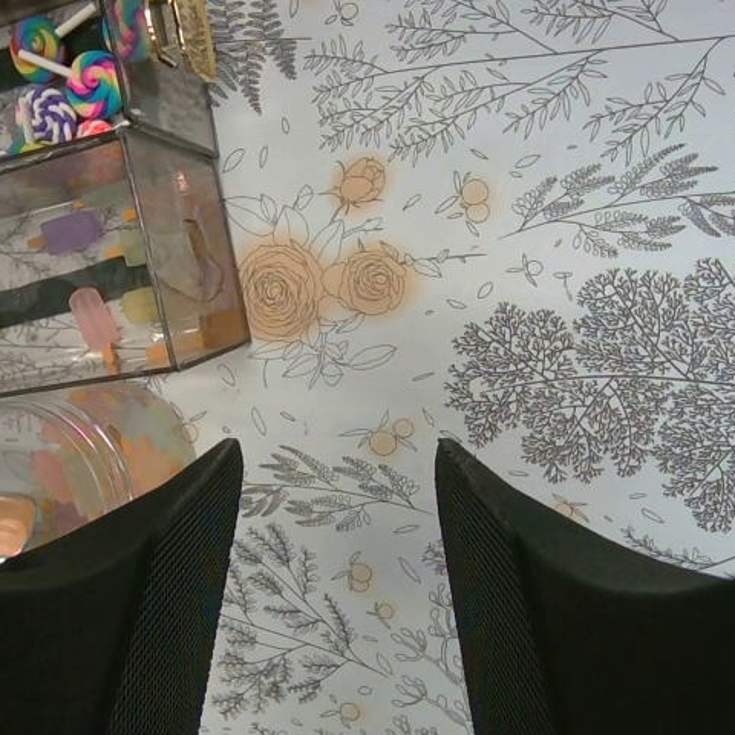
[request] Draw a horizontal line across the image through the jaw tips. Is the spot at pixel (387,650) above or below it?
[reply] Below
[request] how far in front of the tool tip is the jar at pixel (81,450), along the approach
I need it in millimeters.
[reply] 74
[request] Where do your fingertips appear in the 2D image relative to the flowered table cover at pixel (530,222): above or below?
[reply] Below
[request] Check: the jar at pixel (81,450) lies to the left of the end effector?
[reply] Yes
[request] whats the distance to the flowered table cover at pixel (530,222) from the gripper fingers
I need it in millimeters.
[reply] 131
